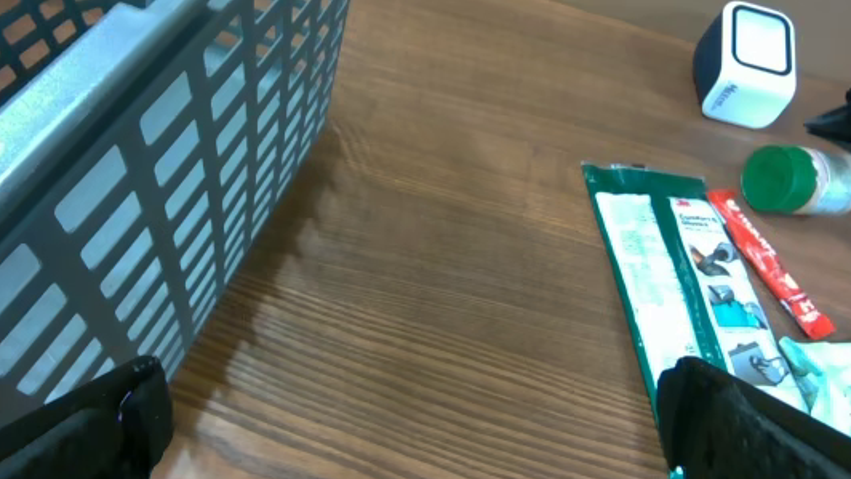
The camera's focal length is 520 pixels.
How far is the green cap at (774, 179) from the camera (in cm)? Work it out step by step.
Actual size ≈ 6.7 cm
Opposite edges: (743, 179), (816, 179)
Size in pixels = 816 - 743 = 73 px
Distance = focal length × actual size / size in pixels = 520 × 6.7 / 73 = 47.7 cm
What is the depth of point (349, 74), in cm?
54.0
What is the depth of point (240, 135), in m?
0.252
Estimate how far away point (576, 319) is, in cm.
41.9
